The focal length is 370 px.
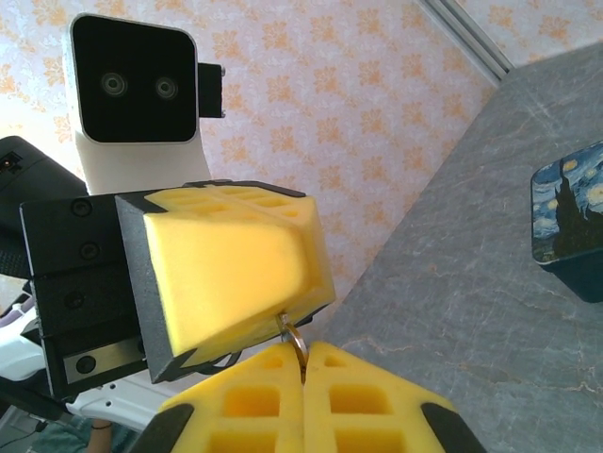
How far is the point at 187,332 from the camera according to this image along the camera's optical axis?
8.1cm

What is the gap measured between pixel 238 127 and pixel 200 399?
26.66 inches

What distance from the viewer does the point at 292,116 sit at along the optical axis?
0.718 metres

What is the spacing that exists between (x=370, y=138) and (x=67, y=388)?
71.0 cm

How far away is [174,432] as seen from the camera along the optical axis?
5.7cm

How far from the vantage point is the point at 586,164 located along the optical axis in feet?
1.147

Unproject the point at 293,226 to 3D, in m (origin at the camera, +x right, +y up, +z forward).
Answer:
(-0.003, -0.001, 0.079)

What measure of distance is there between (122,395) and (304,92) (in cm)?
57.9

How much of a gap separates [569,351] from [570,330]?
21mm

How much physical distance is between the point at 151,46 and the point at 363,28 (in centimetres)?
68.4

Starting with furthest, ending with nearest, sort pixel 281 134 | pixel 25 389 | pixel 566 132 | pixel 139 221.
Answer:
1. pixel 281 134
2. pixel 566 132
3. pixel 25 389
4. pixel 139 221

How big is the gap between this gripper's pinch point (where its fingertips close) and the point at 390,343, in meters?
0.494

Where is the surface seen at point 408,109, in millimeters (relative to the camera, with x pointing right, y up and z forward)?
(215, 238, 766)

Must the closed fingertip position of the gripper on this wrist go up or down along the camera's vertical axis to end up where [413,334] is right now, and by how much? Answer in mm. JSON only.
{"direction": "down", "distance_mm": 122}

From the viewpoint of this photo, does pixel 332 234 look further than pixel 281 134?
Yes

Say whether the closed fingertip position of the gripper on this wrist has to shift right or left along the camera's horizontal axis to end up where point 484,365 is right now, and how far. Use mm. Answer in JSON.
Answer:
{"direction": "right", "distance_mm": 196}

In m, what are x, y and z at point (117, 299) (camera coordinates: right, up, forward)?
(-0.066, -0.027, 0.128)

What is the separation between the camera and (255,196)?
115 mm

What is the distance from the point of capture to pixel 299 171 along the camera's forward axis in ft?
2.419

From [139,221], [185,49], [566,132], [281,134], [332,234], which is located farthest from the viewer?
[332,234]

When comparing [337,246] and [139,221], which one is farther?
[337,246]

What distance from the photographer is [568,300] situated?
36.7 cm

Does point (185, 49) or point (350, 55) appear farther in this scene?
point (350, 55)

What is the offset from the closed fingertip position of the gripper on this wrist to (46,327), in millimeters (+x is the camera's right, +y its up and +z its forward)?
(-83, 2, 23)

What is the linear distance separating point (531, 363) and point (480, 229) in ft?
0.722

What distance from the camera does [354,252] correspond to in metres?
0.790

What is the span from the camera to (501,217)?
513mm
